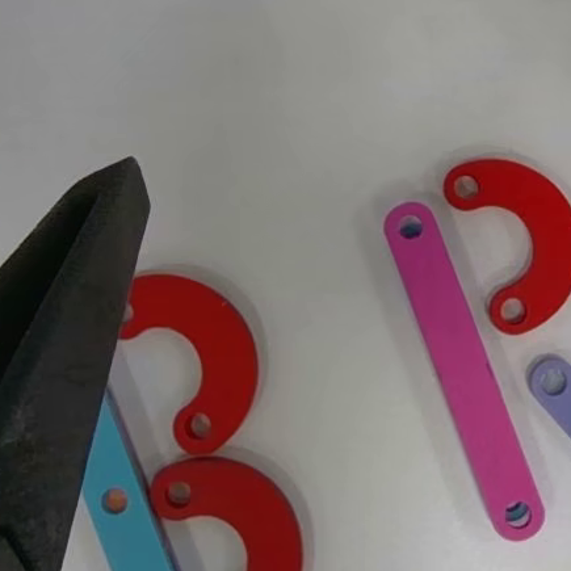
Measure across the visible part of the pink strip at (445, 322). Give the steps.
Actual size ≈ 13.1 cm
Opposite edges: (402, 203), (525, 537)
Apparent size = √((525 − 402)² + (537 − 203)²) = 356 px
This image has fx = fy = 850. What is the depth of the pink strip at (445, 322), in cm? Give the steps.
Distance from the camera = focal length × actual size ÷ apparent size = 850 × 13.1 ÷ 356 = 31.3 cm
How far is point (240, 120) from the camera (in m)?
0.332
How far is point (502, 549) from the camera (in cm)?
31.6
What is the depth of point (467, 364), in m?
0.314
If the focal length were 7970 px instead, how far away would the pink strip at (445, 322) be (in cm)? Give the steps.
Distance from the camera = focal length × actual size ÷ apparent size = 7970 × 13.1 ÷ 356 = 293.3 cm
